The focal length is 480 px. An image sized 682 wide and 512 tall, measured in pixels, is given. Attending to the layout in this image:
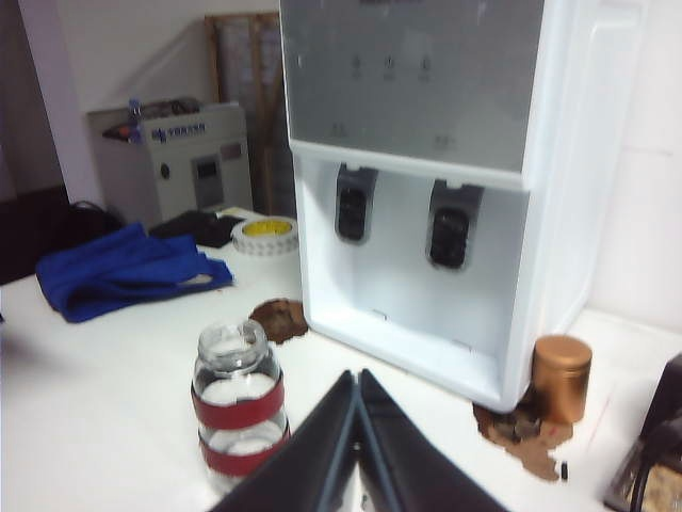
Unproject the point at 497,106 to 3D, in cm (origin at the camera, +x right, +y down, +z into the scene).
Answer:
(9.8, -9.7, 31.7)

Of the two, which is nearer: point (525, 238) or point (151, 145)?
point (525, 238)

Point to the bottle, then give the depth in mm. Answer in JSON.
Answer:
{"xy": [238, 412], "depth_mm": 313}

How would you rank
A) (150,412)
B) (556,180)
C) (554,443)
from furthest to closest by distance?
(150,412) > (554,443) > (556,180)

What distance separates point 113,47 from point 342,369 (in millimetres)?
1884

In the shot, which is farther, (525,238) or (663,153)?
(663,153)

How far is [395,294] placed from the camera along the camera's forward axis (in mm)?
504

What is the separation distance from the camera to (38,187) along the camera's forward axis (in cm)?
328.0

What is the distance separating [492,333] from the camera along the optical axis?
17.62 inches

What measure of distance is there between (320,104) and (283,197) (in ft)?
5.834

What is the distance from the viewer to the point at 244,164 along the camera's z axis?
2.028 metres

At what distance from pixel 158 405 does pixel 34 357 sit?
7.14 inches

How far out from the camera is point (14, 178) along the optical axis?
10.435 ft

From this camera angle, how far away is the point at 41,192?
3.296 m

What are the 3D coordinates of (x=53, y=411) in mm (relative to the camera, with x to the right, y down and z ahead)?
(-267, 142, 443)

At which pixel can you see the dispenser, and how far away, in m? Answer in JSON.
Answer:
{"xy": [426, 95], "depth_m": 0.344}

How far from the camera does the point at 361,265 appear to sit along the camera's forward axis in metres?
0.517

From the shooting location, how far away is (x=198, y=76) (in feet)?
6.989

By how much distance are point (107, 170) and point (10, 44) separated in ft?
5.654
